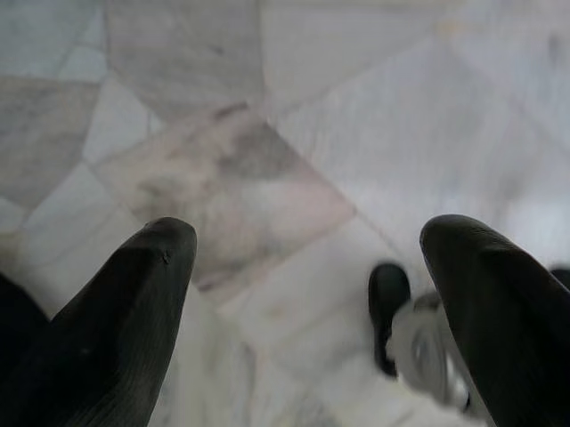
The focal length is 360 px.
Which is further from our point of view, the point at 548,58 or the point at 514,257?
the point at 548,58

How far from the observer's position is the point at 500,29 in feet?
2.099

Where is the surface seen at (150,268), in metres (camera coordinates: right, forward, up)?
(-0.026, 0.070, -0.011)

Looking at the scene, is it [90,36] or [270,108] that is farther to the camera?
[90,36]

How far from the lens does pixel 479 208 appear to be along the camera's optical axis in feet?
2.041

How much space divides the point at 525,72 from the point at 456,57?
0.119m

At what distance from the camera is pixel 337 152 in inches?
26.17

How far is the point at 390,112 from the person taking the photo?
655 millimetres

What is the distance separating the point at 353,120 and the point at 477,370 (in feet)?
2.057

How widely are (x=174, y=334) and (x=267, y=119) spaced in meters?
0.634

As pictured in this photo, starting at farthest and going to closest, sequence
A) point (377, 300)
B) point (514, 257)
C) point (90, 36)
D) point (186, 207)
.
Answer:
point (90, 36)
point (186, 207)
point (377, 300)
point (514, 257)

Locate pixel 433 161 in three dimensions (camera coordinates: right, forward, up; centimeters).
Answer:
(25.9, 63.9, 8.9)

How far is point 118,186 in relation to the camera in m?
0.741

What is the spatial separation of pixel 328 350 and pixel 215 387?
225 millimetres

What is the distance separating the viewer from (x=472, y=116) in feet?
2.082

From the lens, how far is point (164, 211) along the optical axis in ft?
2.342

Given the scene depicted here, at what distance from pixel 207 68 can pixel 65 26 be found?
16.00 inches

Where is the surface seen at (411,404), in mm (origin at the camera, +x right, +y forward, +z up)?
(215, 621, -332)

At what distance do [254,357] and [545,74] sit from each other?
2.356 ft

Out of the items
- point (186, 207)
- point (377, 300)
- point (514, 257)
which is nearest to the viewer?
point (514, 257)

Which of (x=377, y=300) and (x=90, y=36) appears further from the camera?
(x=90, y=36)

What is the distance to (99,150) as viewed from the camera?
0.765 metres

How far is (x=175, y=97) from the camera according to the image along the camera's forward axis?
28.52 inches
